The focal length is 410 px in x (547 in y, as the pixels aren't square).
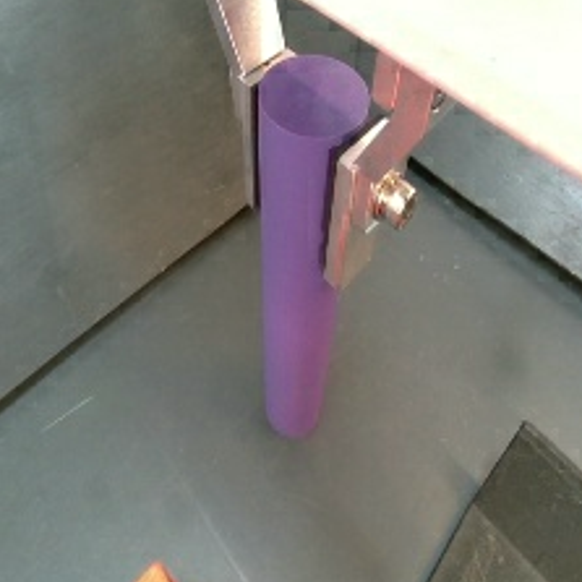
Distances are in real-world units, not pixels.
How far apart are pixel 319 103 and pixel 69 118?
18.0 centimetres

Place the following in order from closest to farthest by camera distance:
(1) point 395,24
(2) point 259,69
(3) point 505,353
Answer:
(1) point 395,24 → (2) point 259,69 → (3) point 505,353

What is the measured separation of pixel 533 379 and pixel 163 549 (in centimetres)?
22.3

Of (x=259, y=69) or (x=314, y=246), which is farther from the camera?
(x=314, y=246)

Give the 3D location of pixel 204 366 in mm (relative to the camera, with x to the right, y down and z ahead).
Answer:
(-52, 35, 247)

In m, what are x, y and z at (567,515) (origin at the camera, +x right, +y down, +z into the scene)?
(0.125, 0.076, 0.185)

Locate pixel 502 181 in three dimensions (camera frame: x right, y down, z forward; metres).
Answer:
(0.153, -0.059, 0.299)

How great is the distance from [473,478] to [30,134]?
0.939ft

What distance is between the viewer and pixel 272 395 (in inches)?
8.27

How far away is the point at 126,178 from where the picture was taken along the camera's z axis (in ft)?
0.849

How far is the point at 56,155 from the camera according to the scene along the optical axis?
0.778 feet

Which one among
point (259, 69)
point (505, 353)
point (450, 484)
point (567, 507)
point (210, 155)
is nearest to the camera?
point (259, 69)

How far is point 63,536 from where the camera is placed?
19.8cm

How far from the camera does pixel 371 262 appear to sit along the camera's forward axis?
29.1 cm

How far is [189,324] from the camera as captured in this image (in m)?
0.262

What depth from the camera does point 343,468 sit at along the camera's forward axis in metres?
0.219

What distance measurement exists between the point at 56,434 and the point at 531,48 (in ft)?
0.816

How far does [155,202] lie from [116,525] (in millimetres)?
150

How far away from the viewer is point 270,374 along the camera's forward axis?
202 millimetres

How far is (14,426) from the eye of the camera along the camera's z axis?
0.738 ft

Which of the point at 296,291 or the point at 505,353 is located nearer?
the point at 296,291

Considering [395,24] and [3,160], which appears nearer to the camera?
[395,24]

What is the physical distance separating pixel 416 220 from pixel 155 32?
0.208m
